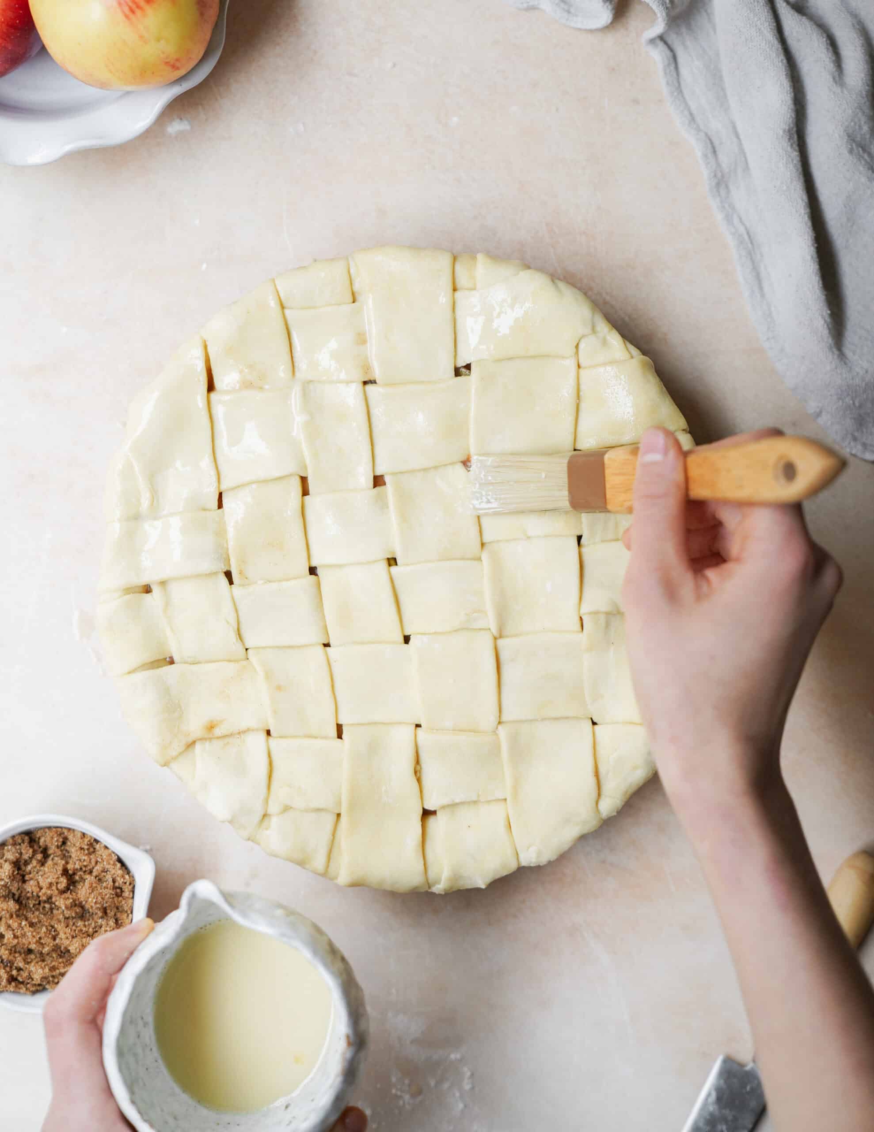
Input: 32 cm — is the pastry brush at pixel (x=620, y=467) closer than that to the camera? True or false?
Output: false
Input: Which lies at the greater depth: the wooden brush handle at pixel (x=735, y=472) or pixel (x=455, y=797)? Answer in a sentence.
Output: Comparing pixel (x=455, y=797) and the wooden brush handle at pixel (x=735, y=472), the more distant object is pixel (x=455, y=797).
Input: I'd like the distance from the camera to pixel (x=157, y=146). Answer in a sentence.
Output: The depth of pixel (x=157, y=146) is 75.6 cm.
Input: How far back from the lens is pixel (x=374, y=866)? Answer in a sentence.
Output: In this image, the depth of pixel (x=374, y=866) is roughly 68.5 cm.
